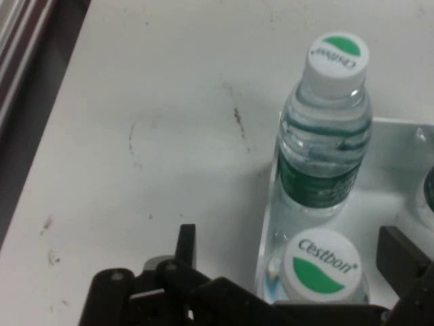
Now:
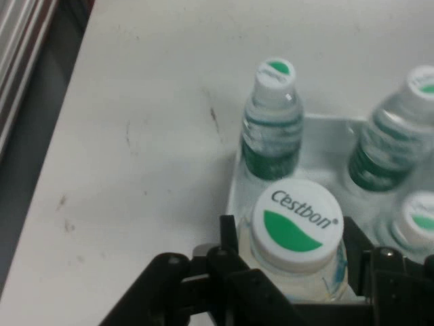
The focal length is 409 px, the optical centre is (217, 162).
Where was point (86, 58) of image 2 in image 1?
[85, 47]
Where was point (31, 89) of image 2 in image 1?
[28, 86]
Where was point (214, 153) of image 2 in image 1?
[239, 166]
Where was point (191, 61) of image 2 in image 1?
[211, 50]
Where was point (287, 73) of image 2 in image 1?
[357, 54]
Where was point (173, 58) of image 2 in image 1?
[189, 46]
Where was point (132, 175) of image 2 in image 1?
[134, 193]
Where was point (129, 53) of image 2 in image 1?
[137, 41]
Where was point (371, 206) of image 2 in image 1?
out of view
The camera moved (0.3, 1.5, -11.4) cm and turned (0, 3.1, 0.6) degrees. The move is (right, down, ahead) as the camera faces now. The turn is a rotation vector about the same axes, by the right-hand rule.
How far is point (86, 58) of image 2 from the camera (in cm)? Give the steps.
In image 1: (85, 47)
Lens distortion: small
Corrected for the turn = (85, 47) rotated by (0, -3.1, -0.6) degrees = (59, 46)
Disparity in x = 59 - 86 = -27 px
Pixels from centre = 59 - 217 = -158 px
Depth = (focal length * move right - pixels from centre * move ahead) / disparity = (409 * 0.3 - (-158) * (-11.4)) / (-27) = (122.7 - 1801.2) / (-27) = -1678.5 / (-27) = 62.2 cm
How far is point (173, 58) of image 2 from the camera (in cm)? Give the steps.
In image 1: (189, 46)
Lens distortion: small
Corrected for the turn = (189, 46) rotated by (0, -3.1, -0.6) degrees = (165, 46)
Disparity in y = 46 - 58 = -12 px
Pixels from centre = 46 - 162 = -116 px
Depth = (focal length * move down - pixels from centre * move ahead) / disparity = (409 * 1.5 - (-116) * (-11.4)) / (-12) = (613.5 - 1322.4) / (-12) = -708.9 / (-12) = 59.1 cm
